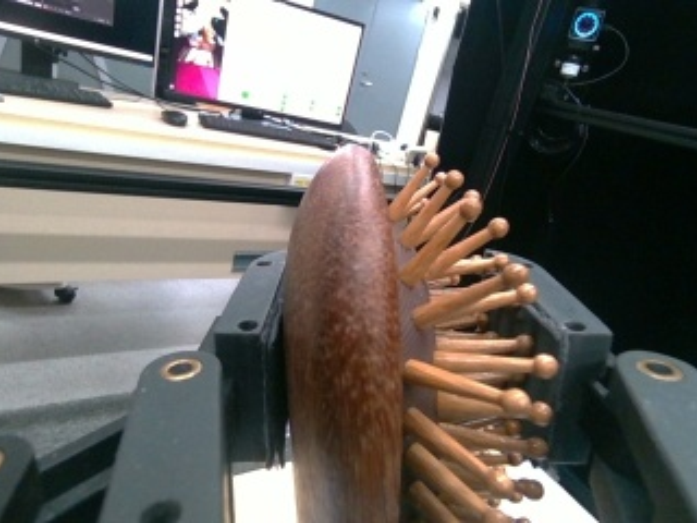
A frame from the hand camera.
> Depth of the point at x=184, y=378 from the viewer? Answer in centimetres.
7.2 centimetres
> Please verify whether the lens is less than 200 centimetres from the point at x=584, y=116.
yes
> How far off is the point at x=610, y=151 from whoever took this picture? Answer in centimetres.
120.6 centimetres
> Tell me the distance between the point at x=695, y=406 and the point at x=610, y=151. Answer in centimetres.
133.2 centimetres
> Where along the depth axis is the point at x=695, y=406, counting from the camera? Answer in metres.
0.066 metres
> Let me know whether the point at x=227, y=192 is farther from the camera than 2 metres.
no
